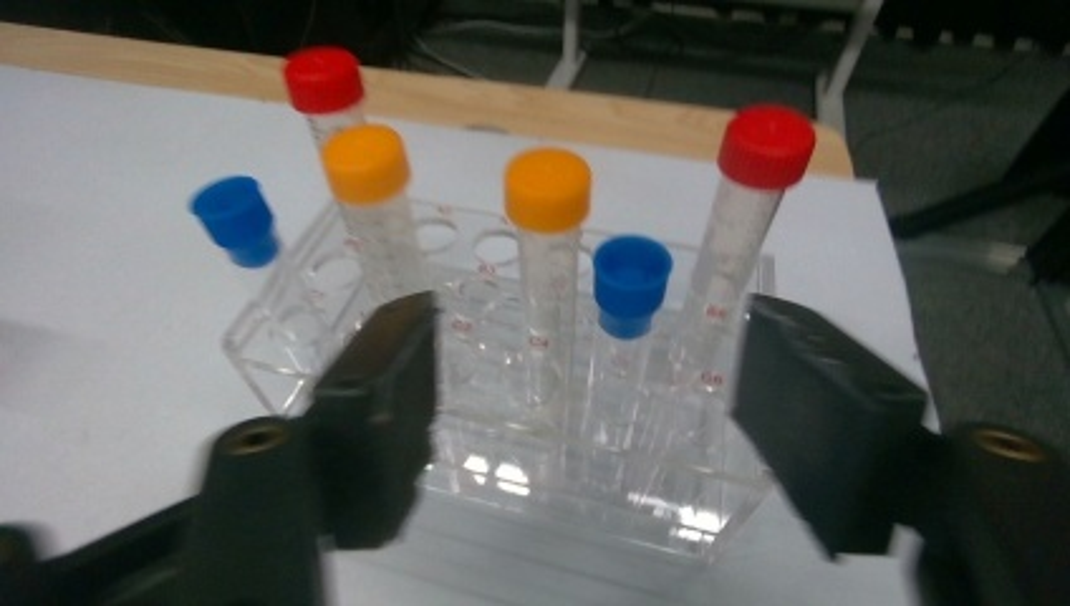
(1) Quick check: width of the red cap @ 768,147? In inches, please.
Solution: Just about 0.8 in.
